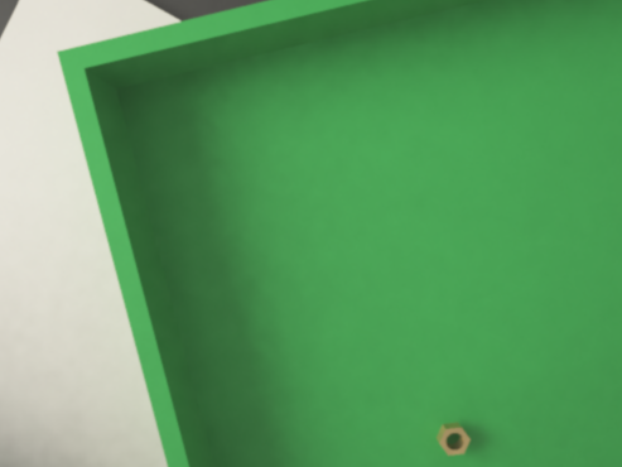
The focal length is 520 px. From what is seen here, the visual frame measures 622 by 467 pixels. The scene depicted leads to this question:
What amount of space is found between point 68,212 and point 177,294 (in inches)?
1.92

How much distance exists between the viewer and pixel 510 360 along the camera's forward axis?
7.22 inches

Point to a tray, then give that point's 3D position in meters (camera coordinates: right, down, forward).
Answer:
(432, 250), at (0.043, 0.006, 0.183)

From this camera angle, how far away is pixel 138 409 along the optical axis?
0.190 m

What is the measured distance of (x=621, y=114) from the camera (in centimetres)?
18.1

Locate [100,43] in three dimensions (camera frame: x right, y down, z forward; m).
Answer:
(-0.063, -0.057, 0.160)

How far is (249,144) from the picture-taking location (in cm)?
18.4

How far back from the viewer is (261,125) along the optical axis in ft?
0.603

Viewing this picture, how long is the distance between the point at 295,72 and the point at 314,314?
0.085 meters

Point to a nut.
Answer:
(457, 446)

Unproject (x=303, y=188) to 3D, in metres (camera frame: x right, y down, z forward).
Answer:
(-0.003, -0.016, 0.184)

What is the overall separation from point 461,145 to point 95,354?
0.152 metres

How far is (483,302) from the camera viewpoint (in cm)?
18.3

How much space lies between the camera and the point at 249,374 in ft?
0.610

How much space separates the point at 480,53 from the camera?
182mm
